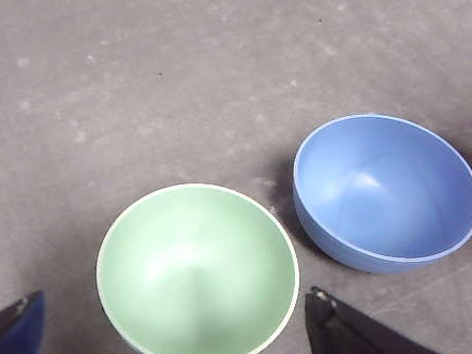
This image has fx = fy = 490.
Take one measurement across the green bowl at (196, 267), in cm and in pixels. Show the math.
Physical size ≈ 14.8 cm
Opposite edges: (97, 276), (298, 276)
Size in pixels = 298 - 97 = 201 px
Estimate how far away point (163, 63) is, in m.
0.60
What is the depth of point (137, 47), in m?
0.61
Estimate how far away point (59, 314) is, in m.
0.42
